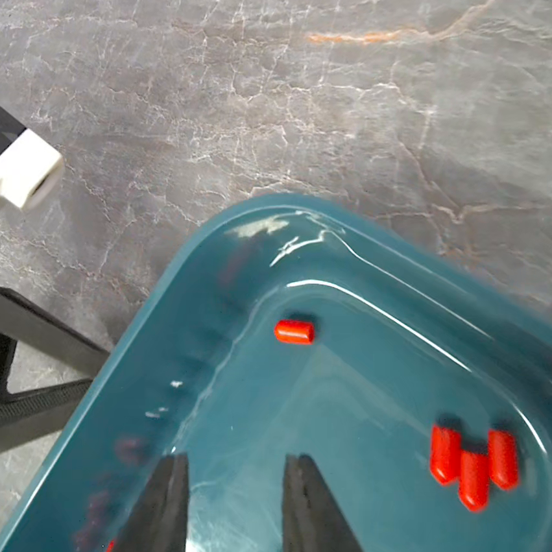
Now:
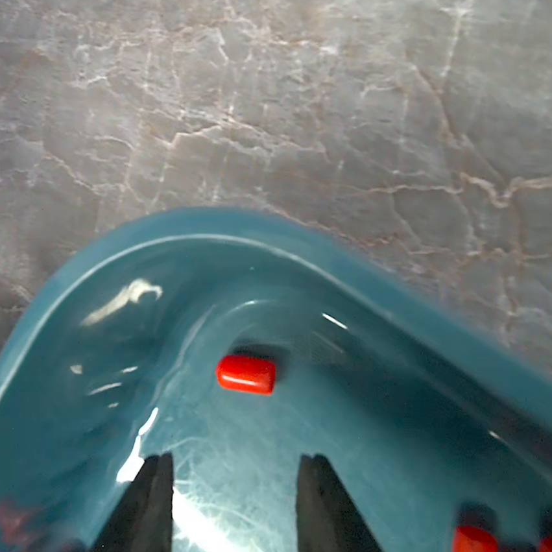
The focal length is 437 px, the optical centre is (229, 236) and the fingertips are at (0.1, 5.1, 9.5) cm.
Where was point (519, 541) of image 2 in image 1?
[476, 436]
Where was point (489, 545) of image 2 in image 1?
[455, 439]
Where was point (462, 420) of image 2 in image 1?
[443, 359]
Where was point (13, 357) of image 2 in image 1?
[154, 297]
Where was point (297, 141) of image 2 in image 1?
[330, 189]
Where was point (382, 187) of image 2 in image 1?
[383, 215]
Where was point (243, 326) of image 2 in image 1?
[292, 300]
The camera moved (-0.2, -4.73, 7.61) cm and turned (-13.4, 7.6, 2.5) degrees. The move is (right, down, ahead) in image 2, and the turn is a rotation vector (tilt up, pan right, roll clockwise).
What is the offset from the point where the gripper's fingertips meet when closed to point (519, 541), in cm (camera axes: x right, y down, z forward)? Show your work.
Match in image 1: (476, 436)
Lens distortion: small
Without the rotation = (476, 436) rotated by (13.4, -7.6, -2.5) degrees = (396, 306)
Shift in y = 306 − 541 = -235 px
Pixels from centre = 306 − 236 = 70 px
Depth = (focal length × move down − pixels from centre × move ahead) ÷ shift = (437 × (-4.73) − 70 × 7.61) ÷ (-235) = (-2067.01 − 532.7) ÷ (-235) = -2599.71 ÷ (-235) = 11.1 cm
Right of the camera ≈ 7.4 cm
Down from the camera ≈ 7.2 cm
From the fingertips = (right, down, depth) − fingertips = (7.4, 7.2, 11.1) − (0.1, 5.1, 9.5) = (7.3, 2.1, 1.6) cm
If I closed now, would that point be between the fingertips? no
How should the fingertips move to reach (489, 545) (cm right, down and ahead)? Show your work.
Match in image 1: (455, 439)
Lens distortion: small
Without the rotation = (455, 439) rotated by (13.4, -7.6, -2.5) degrees = (378, 310)
Shift in y = 310 − 545 = -235 px
Pixels from centre = 310 − 236 = 74 px
Depth = (focal length × move down − pixels from centre × move ahead) ÷ shift = (437 × (-4.73) − 74 × 7.61) ÷ (-235) = (-2067.01 − 563.14) ÷ (-235) = -2630.15 ÷ (-235) = 11.2 cm
Right of the camera ≈ 6.7 cm
Down from the camera ≈ 7.4 cm
From the fingertips = (right, down, depth) − fingertips = (6.7, 7.4, 11.2) − (0.1, 5.1, 9.5) = (6.6, 2.3, 1.7) cm
If I closed now, would that point be between the fingertips? no
